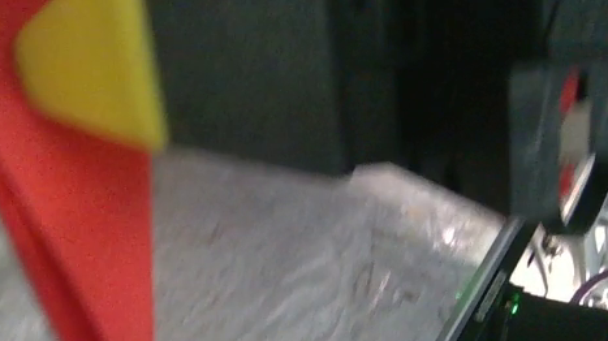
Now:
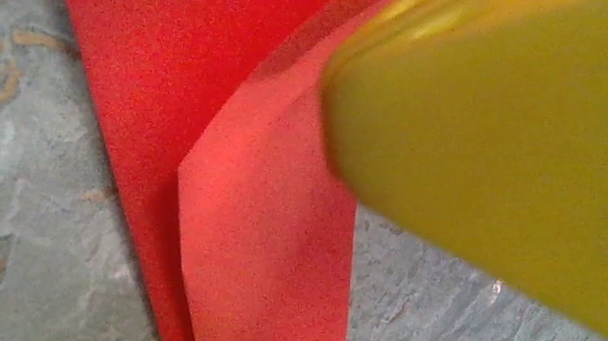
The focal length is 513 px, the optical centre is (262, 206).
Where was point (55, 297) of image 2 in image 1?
out of view
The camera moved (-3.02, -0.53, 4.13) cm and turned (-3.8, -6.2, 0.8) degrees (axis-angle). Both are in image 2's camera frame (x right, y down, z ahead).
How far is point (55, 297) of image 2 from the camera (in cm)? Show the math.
Same point in image 1: out of view, so can't triangulate
Depth by eye ≈ 6.7 cm
